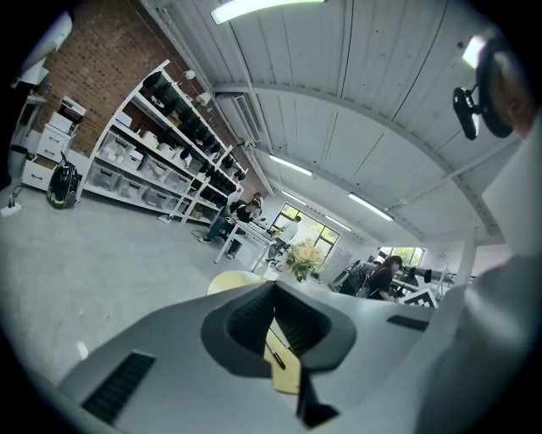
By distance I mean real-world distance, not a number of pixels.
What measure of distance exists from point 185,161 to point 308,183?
141.28 inches

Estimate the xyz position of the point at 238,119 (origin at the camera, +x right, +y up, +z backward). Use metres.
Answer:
(-0.723, 2.203, -2.351)

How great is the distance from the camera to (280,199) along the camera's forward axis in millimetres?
5498

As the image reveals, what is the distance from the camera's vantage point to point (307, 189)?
4600mm

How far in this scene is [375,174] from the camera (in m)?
2.006

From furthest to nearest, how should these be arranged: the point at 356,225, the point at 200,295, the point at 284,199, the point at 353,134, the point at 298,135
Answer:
the point at 284,199
the point at 356,225
the point at 298,135
the point at 353,134
the point at 200,295

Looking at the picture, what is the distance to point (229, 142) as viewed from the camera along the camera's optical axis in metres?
3.087

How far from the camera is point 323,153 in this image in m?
2.458

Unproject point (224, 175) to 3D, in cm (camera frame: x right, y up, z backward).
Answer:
(-110.5, 102.9, -286.1)

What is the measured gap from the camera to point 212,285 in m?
0.392

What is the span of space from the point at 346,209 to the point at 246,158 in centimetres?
387.2

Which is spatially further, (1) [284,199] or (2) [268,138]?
(1) [284,199]

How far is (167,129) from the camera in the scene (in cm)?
130.7

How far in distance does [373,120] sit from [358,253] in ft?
16.465

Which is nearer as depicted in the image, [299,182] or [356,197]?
[356,197]

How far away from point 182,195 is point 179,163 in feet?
1.897

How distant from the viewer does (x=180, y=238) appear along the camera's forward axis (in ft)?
6.089
